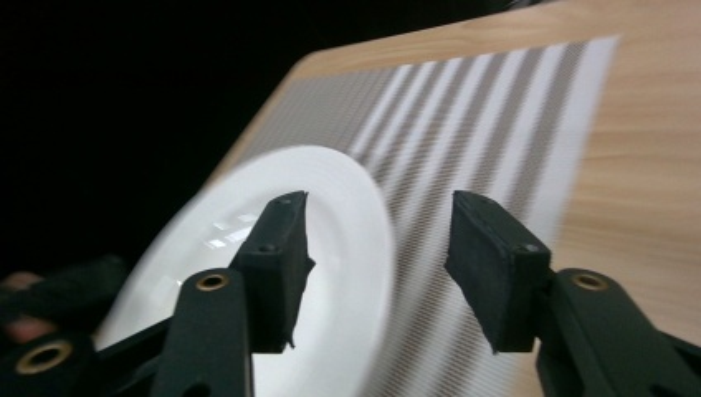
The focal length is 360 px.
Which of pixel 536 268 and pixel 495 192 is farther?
pixel 495 192

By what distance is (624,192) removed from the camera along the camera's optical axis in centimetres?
14.9

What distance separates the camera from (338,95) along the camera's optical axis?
13.10 inches

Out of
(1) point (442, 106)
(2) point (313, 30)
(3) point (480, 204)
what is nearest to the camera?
(3) point (480, 204)

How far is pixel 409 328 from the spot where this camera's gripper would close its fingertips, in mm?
80

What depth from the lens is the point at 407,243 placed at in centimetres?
19.6

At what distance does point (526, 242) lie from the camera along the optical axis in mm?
71

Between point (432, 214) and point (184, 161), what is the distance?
2.816 ft

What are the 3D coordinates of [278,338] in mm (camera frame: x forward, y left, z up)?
(77, 15, -30)

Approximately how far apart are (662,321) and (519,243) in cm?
9.3

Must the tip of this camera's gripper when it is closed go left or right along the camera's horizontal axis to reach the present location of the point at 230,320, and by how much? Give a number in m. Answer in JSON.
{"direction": "left", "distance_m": 0.028}

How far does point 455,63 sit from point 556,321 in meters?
0.234

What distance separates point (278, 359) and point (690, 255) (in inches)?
7.41

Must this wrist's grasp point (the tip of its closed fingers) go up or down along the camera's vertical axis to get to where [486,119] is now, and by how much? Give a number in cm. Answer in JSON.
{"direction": "up", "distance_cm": 5.3}

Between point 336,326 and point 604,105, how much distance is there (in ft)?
0.550

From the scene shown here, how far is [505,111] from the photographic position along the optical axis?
0.687ft

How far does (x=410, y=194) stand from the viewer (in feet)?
0.703

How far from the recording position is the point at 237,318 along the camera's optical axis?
5.9cm

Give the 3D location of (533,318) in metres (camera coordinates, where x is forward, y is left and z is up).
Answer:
(0.072, -0.037, -0.024)

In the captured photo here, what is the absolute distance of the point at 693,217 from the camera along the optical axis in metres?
0.131

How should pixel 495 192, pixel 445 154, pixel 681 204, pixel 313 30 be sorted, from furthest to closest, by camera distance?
1. pixel 313 30
2. pixel 445 154
3. pixel 495 192
4. pixel 681 204

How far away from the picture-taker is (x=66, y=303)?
0.677 ft

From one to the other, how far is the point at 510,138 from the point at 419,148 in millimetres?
56

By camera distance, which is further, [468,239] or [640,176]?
[640,176]

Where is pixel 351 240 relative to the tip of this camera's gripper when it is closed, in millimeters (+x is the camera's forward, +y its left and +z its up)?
(66, 8, -15)

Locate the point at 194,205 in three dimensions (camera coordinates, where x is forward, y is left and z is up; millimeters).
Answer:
(279, 121, -6)
